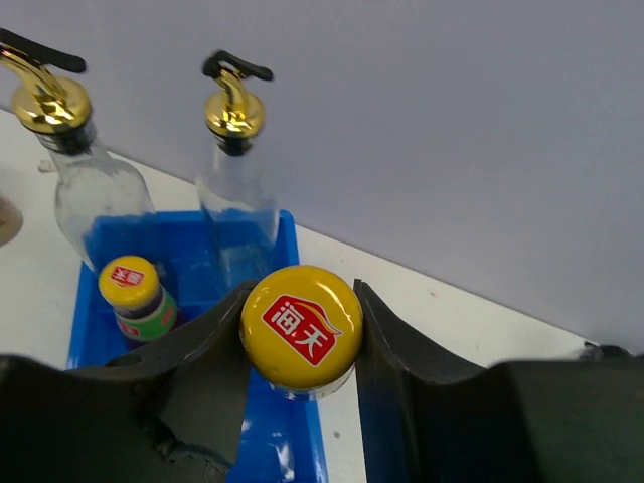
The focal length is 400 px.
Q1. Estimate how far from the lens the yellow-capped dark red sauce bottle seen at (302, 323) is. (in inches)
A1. about 4.1 inches

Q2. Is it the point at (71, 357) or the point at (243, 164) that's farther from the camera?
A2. the point at (71, 357)

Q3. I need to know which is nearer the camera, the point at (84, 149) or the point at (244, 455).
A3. the point at (244, 455)

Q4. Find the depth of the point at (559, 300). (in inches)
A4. about 18.6 inches

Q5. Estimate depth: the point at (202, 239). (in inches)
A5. about 16.8 inches

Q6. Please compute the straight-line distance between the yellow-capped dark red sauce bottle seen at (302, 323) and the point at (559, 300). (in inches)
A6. about 18.6 inches

